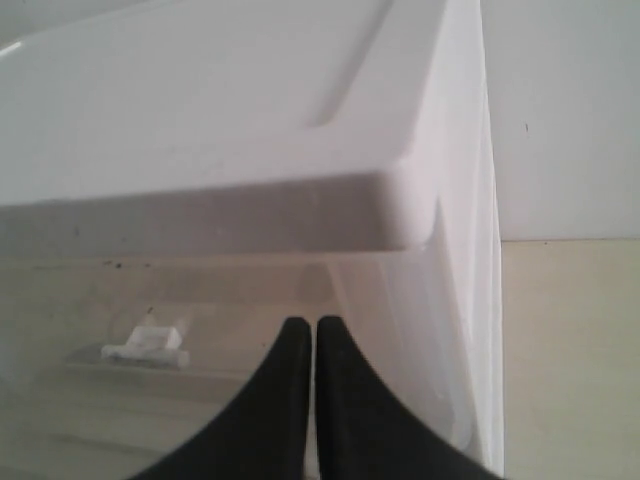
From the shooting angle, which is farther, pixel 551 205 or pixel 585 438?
pixel 551 205

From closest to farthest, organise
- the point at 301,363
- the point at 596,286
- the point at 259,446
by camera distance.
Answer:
the point at 259,446
the point at 301,363
the point at 596,286

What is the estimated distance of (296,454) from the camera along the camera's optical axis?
0.214ft

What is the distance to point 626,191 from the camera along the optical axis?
346mm

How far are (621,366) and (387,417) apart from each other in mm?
277

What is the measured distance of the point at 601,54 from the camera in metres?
0.29

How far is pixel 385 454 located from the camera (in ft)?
0.21

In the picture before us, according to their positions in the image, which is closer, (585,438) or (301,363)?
(301,363)

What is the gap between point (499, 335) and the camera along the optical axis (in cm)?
31.9

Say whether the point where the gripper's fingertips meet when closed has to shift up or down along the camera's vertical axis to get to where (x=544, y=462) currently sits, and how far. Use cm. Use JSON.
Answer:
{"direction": "down", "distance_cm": 9.4}

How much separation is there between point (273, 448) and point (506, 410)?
0.26m

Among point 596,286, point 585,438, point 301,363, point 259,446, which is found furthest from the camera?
point 596,286

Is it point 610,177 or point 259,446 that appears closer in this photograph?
point 259,446

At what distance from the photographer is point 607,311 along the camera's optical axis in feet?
1.06

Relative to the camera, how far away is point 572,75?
0.31 metres

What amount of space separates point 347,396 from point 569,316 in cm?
29.6

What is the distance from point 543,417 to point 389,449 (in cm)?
25.4

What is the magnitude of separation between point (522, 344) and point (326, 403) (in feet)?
0.89

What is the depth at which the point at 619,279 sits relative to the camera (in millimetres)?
340

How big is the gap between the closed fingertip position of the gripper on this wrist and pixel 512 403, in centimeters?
21.7

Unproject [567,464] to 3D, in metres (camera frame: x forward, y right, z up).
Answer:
(0.254, 0.127, -0.125)

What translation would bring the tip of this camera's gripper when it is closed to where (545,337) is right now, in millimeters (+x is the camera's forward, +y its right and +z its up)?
(199, 146, -44)

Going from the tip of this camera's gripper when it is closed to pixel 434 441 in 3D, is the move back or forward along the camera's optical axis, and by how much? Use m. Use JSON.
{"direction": "back", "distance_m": 0.052}

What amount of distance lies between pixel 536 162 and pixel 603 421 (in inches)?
6.75

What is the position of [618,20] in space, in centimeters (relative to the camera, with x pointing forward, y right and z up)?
(28.1, 16.9, 11.3)

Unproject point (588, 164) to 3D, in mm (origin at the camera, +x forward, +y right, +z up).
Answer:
(342, 185, 38)

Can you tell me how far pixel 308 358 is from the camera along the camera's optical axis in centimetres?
9.7
